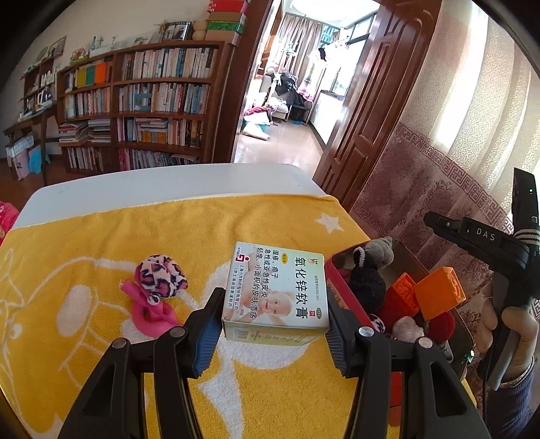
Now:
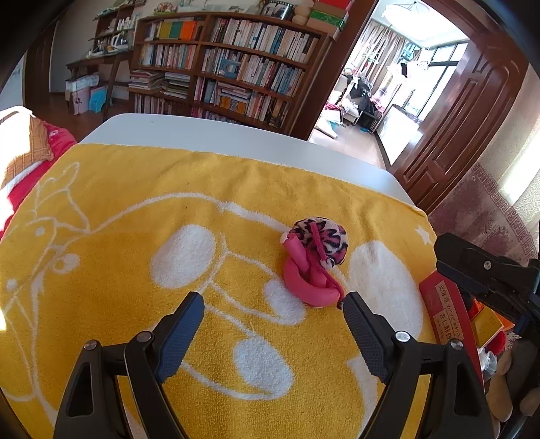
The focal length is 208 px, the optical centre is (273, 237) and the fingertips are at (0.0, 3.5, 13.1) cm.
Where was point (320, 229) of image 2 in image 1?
[139, 271]
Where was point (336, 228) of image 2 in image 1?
[149, 268]
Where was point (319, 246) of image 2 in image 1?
[140, 287]
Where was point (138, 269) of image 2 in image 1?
[51, 326]
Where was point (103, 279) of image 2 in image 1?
[34, 337]
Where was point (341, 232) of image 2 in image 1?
[155, 269]
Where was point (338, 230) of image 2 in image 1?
[150, 269]
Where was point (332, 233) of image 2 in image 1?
[145, 273]
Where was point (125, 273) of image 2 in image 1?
[44, 330]
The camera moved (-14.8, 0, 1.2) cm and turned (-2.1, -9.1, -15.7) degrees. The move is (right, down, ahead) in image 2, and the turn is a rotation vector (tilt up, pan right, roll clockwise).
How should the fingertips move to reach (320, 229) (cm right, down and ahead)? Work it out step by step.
Same point in image 1: (139, 271)
Lens distortion: too large to triangulate
Depth by eye ≈ 18.1 cm
Right of the camera = (x - centre x) × depth / focal length = (320 - 273) × 18.1 / 208 = 4.1 cm
Down from the camera = (y - centre y) × depth / focal length = (229 - 237) × 18.1 / 208 = -0.7 cm
From the fingertips = (right, down, depth) - fingertips = (4.1, -0.7, 18.1) - (0.0, 3.5, 13.1) = (4.1, -4.2, 5.0) cm
Between the fingers? no
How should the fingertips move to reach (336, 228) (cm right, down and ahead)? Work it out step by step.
Same point in image 1: (149, 268)
Lens distortion: too large to triangulate
Depth by eye ≈ 17.8 cm
Right of the camera ≈ 5.6 cm
Down from the camera ≈ -0.8 cm
From the fingertips = (right, down, depth) - fingertips = (5.6, -0.8, 17.8) - (0.0, 3.5, 13.1) = (5.6, -4.3, 4.7) cm
Between the fingers? no
